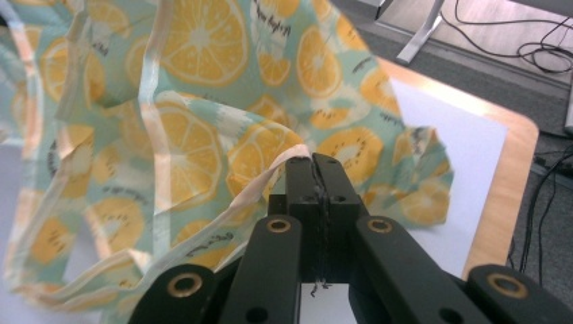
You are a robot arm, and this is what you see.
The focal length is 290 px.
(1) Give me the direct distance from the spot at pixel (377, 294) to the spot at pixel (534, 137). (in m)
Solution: They're about 0.445 meters apart.
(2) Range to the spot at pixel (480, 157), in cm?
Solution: Estimated at 34.5 centimeters.
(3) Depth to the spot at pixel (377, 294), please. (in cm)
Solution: Approximately 6.3 centimeters.
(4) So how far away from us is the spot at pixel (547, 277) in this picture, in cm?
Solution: About 91.5 centimeters.
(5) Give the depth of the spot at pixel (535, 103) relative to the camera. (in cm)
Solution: That's 134.2 centimeters.
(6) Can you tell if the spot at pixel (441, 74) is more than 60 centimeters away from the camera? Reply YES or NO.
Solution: YES
